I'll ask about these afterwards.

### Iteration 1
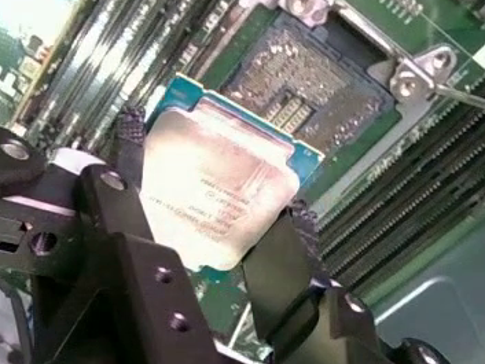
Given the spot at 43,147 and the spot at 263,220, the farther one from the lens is the spot at 43,147.
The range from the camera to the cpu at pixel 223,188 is 0.148 m.

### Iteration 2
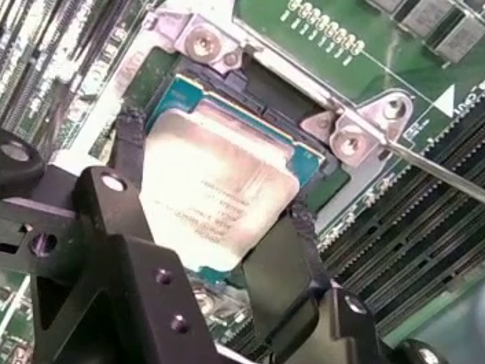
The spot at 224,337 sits 0.191 m from the camera.
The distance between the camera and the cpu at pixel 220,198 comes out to 0.149 m.

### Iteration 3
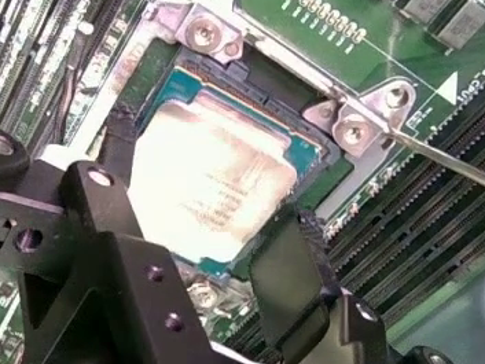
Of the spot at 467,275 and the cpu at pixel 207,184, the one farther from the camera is the spot at 467,275.
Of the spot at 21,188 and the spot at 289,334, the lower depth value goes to the spot at 21,188.
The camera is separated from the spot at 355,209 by 0.166 m.

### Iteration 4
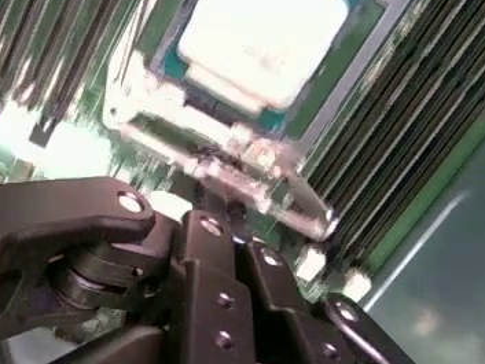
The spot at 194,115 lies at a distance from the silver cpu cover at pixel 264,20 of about 0.038 m.
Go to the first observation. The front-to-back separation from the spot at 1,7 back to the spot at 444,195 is 0.036 m.
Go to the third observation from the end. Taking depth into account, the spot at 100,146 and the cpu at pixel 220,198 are 0.037 m apart.
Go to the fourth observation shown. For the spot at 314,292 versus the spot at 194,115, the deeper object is the spot at 314,292.
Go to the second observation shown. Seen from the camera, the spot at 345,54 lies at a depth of 0.144 m.
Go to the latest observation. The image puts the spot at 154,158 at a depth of 0.196 m.
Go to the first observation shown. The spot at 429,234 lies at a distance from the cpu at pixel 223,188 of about 0.115 m.
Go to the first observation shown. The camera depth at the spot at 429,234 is 0.229 m.
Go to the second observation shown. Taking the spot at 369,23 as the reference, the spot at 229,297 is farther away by 0.036 m.
